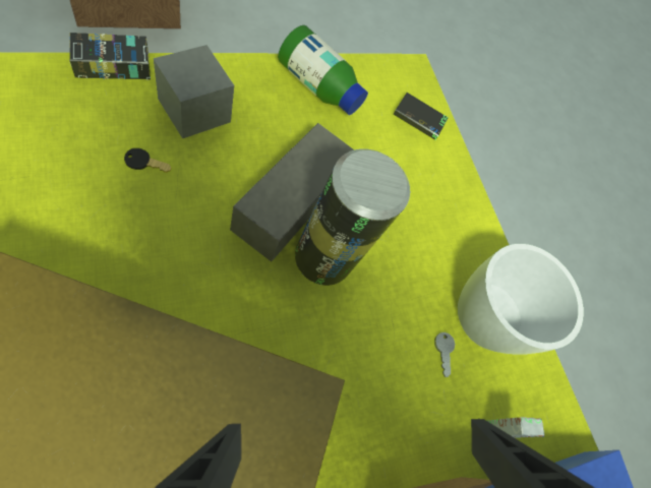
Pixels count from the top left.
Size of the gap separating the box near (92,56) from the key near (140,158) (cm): 8.1 cm
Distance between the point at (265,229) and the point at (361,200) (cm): 10.3 cm
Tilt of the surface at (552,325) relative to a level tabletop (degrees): 83 degrees
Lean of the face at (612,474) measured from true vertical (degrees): 68 degrees
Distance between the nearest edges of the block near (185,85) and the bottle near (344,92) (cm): 7.7 cm
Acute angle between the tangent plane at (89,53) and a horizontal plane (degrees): 0 degrees
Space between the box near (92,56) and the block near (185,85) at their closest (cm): 2.3 cm
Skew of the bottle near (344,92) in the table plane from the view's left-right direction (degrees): 43 degrees
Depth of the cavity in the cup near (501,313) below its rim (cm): 6.1 cm
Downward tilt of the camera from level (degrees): 62 degrees
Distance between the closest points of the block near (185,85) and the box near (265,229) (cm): 7.5 cm
